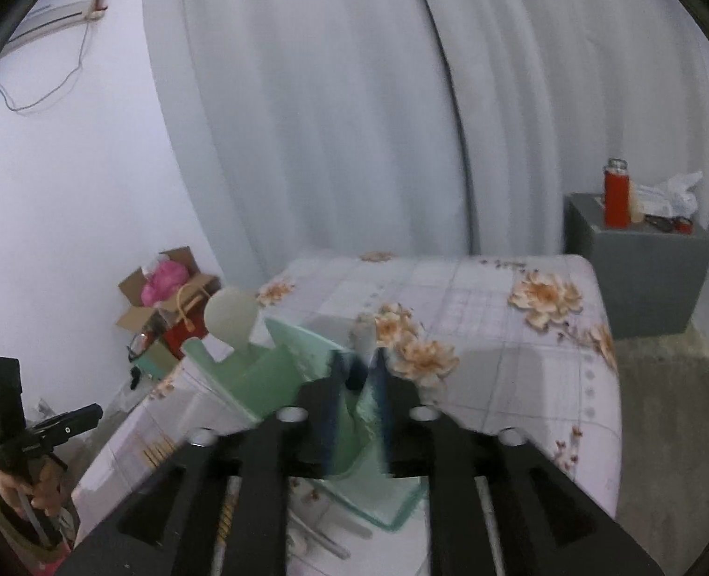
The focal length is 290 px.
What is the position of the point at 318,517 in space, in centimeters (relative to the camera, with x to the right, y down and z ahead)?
(-3.0, 18.7, 17.8)

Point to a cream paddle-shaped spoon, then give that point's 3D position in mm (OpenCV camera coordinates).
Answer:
(230,318), at (-111, 27, 239)

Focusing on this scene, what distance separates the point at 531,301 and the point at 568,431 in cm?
19.5

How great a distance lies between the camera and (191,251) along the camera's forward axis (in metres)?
1.149

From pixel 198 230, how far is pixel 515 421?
1219mm

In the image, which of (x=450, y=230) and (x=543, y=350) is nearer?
(x=543, y=350)

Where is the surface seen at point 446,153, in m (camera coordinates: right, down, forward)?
(0.259, -0.380, 0.718)

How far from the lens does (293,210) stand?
1019 mm

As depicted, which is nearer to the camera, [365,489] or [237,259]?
[365,489]

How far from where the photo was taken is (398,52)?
1.924 ft

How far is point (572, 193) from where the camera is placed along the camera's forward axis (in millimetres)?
732

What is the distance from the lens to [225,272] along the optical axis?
1.156 metres

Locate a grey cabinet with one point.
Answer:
(641, 281)

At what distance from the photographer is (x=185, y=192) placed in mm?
959

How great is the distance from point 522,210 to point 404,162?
1.220 feet

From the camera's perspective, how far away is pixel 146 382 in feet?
3.600

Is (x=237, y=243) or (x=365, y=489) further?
(x=237, y=243)

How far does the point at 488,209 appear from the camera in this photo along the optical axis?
2.381 ft

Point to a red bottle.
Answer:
[617, 199]

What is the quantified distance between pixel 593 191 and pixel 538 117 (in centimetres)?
43.6
